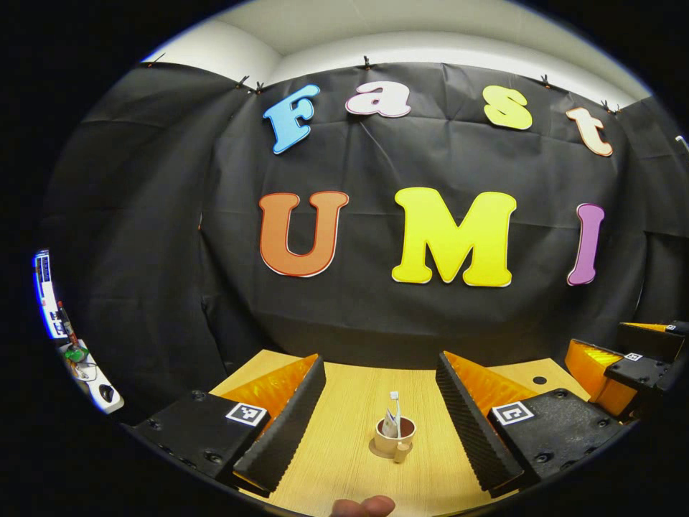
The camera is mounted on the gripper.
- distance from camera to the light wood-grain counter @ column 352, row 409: 470 millimeters.
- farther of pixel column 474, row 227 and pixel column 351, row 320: Pixel column 351, row 320.
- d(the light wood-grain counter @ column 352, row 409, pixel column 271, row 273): 495 millimeters.
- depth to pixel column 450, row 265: 546 millimeters.
